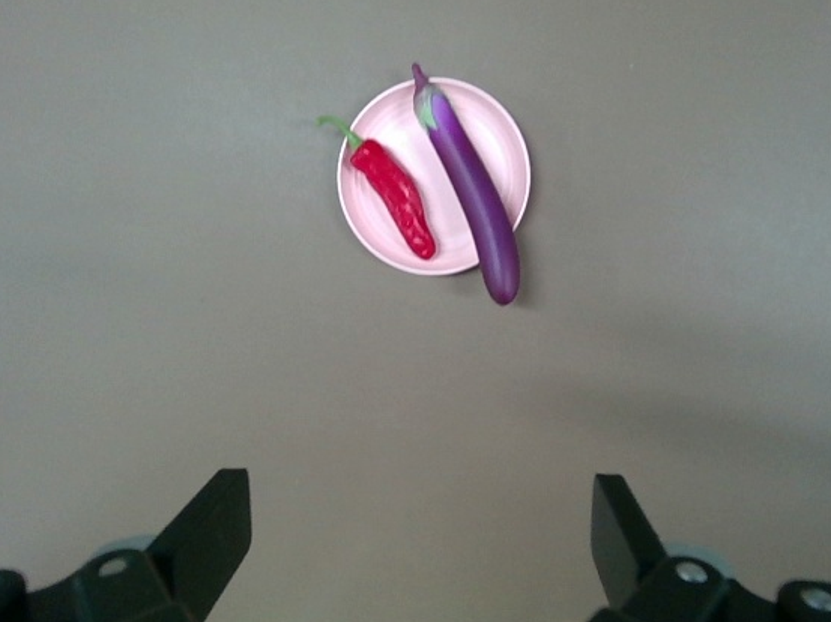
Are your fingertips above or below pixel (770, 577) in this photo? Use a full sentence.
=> In the photo, the fingertips are above pixel (770, 577).
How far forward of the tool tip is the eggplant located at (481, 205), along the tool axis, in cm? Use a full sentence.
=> Counting only the direction the gripper points, the eggplant located at (481, 205) is ahead of the jaw tips by 40.7 centimeters.
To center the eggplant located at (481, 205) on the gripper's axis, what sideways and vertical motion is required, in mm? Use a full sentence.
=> To line the gripper up with the eggplant located at (481, 205) in its own frame, it should move 32 millimeters right and 106 millimeters up.
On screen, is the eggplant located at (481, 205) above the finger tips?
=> Yes.
